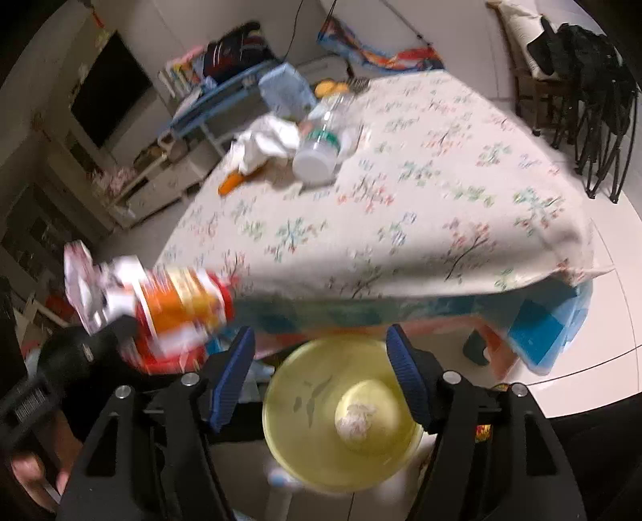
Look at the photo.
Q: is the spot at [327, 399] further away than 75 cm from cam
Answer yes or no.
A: No
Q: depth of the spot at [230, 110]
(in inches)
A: Approximately 52.9 in
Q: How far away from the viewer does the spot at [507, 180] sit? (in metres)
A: Approximately 0.143 m
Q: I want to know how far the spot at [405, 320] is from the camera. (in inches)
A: Approximately 10.5 in
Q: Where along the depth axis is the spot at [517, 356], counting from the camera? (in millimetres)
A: Approximately 214 mm
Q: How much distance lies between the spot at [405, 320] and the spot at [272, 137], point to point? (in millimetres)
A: Approximately 249 mm
